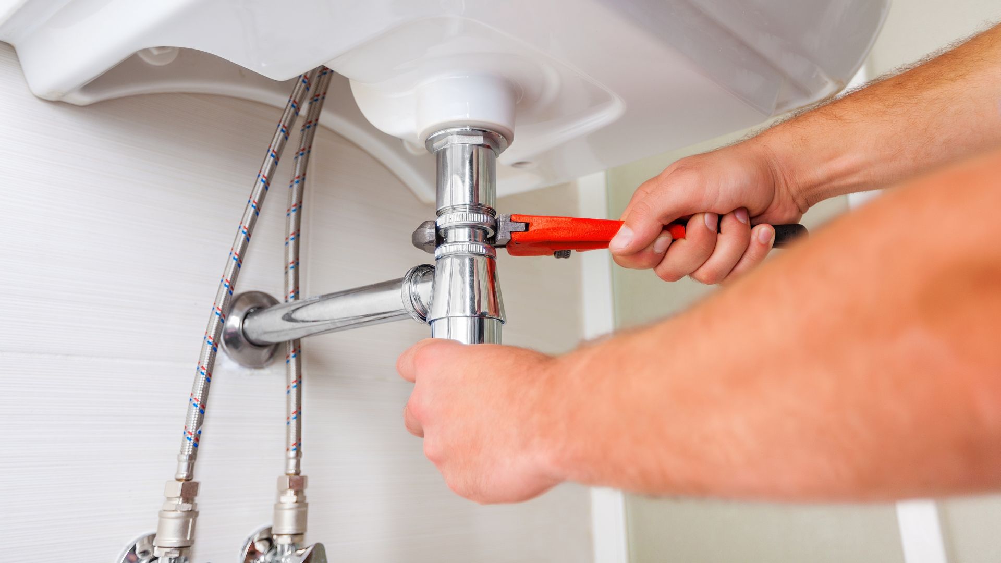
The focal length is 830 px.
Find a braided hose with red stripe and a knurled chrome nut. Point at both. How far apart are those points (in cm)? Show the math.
Braided hose with red stripe: at (231, 280), depth ≈ 60.9 cm
Knurled chrome nut: at (465, 139), depth ≈ 56.0 cm
Difference in the image plane ≈ 19.8 cm
Depth difference = 60.9 − 56.0 = 4.9 cm
Total distance = √(difference in the image plane² + depth difference²) = √(19.8² + 4.9²) = 20.4 cm
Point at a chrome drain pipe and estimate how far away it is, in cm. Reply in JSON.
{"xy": [465, 235], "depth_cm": 53.5}
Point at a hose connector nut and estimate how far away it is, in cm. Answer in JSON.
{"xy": [176, 520], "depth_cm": 56.0}
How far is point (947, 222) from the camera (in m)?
0.26
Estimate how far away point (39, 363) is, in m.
0.58
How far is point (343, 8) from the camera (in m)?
0.47
